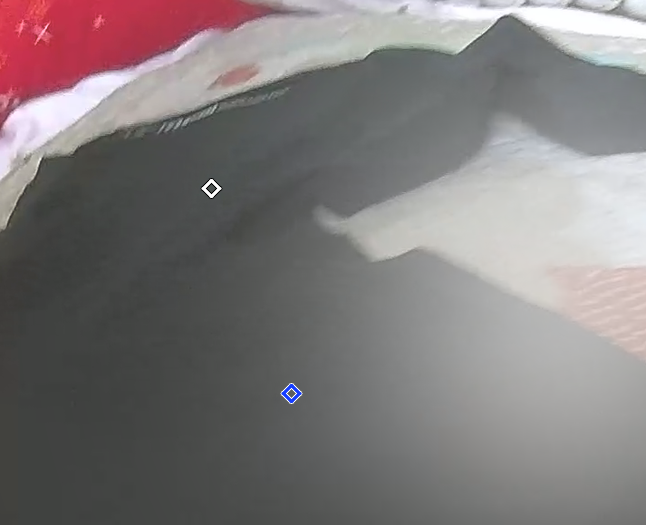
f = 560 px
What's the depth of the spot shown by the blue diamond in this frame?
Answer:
about 17.5cm
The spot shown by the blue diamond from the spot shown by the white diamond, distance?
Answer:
about 13.8cm
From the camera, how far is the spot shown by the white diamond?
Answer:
about 27.8cm
